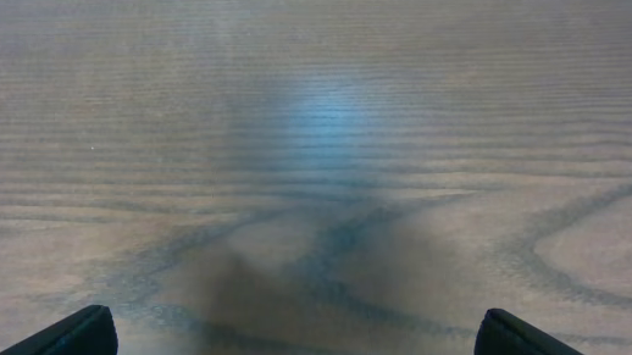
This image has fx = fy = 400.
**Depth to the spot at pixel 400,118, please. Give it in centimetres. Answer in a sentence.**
The z-distance from the camera to the spot at pixel 400,118 is 24.4 cm.

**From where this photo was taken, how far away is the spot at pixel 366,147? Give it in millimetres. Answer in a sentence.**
The estimated depth of the spot at pixel 366,147 from the camera is 233 mm.

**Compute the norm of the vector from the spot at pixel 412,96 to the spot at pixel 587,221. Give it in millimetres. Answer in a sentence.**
The estimated distance from the spot at pixel 587,221 to the spot at pixel 412,96 is 119 mm.

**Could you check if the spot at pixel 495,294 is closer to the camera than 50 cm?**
yes

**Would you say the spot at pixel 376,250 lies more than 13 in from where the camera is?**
no

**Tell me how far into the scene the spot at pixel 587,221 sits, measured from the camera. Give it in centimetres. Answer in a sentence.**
The estimated depth of the spot at pixel 587,221 from the camera is 22.5 cm.

